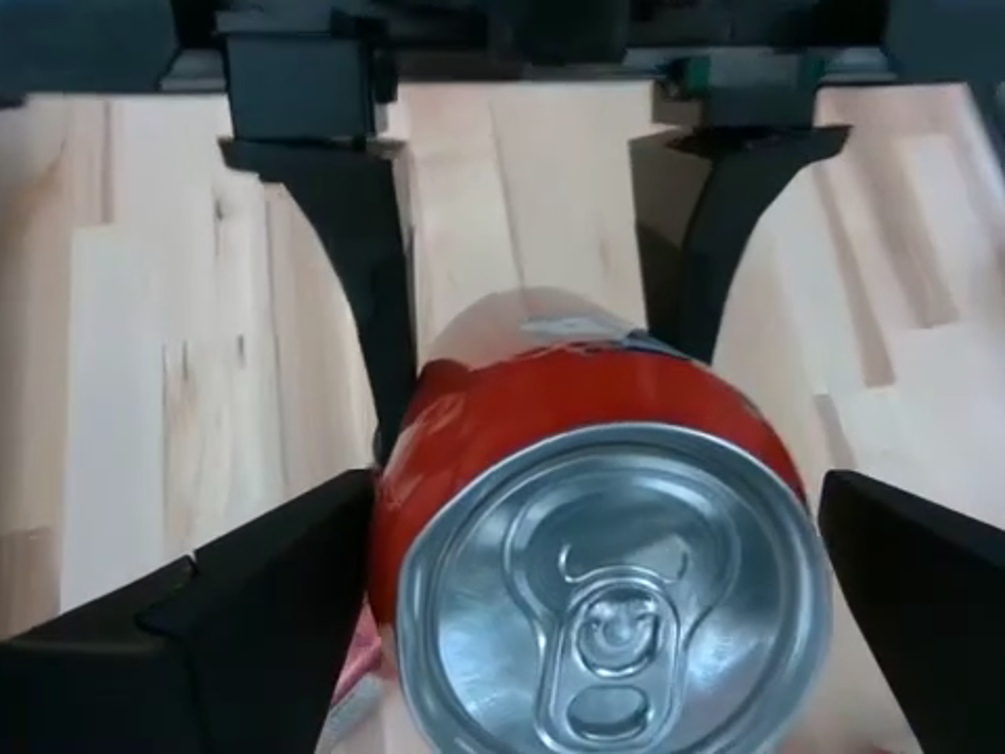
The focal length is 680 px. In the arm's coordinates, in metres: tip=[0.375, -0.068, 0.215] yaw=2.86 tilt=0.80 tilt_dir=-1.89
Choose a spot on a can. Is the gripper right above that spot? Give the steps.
Can: pixel (599, 572)
Going straight down, the gripper lands at: (600, 501)
Gap right in the picture ~ -0.004 m
Gap up in the picture ~ -0.016 m
Picture right, in the arm's axes = (cos(yaw), sin(yaw)) = (cos(2.86), sin(2.86)) = (-0.961, 0.278)
Picture up, in the arm's axes = (-sin(yaw), cos(yaw)) = (-0.278, -0.961)
Move = gap right * picture right + gap up * picture up = -0.004 * (-0.961, 0.278) + (-0.016) * (-0.278, -0.961) = (0.008, 0.014) m
Goal = tip + move = (0.375, -0.068) + (0.008, 0.014) = (0.383, -0.054) m
Length of the move = sqrt(0.008**2 + 0.014**2) = 0.016 m
Lined up (within 0.02 m)? 0.016 < 0.02, so yes
